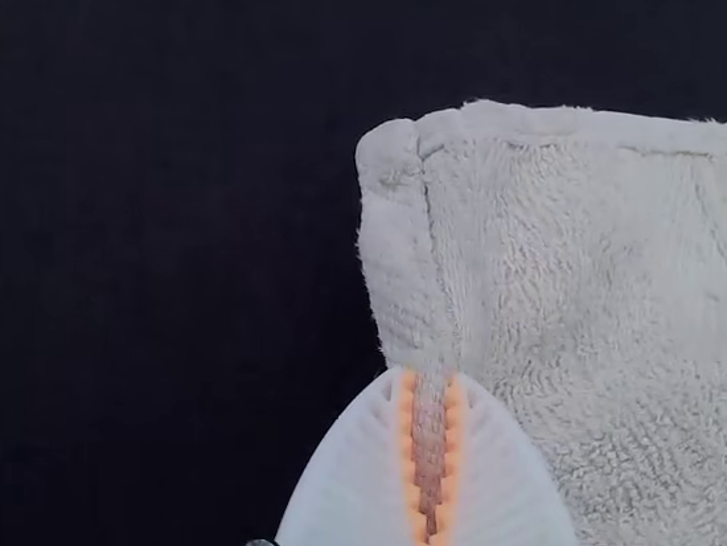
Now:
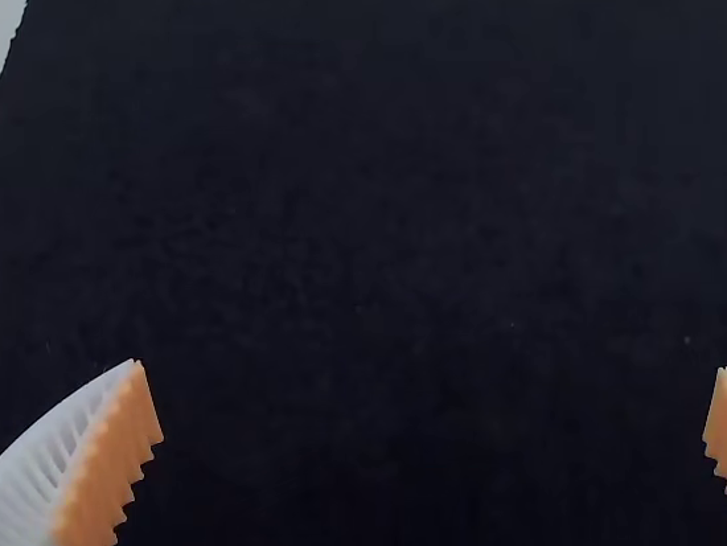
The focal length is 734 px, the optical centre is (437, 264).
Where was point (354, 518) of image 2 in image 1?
out of view
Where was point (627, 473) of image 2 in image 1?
out of view
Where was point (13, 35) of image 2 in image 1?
out of view
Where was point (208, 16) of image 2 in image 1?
[2, 123]
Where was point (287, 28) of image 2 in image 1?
[108, 133]
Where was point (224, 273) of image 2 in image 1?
out of view
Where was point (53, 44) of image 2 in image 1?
out of view
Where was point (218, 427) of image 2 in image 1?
out of view
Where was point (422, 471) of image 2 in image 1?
out of view
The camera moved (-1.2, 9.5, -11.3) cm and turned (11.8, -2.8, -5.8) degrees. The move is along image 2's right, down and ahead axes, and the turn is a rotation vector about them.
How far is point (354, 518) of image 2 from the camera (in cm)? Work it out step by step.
Same point in image 1: out of view, so can't triangulate
Estimated depth ≈ 18.7 cm
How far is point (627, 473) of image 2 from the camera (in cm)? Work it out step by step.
Same point in image 1: out of view, so can't triangulate
Estimated depth ≈ 20.0 cm
